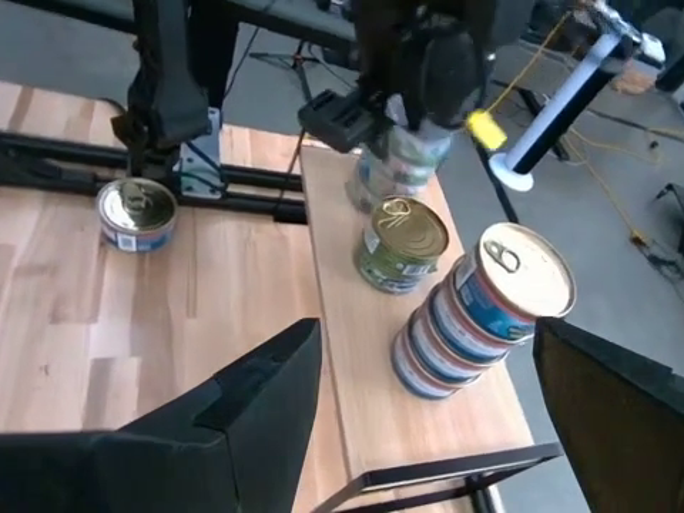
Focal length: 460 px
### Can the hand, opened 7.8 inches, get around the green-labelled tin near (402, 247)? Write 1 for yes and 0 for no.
1

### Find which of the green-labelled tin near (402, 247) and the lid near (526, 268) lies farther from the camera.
The green-labelled tin

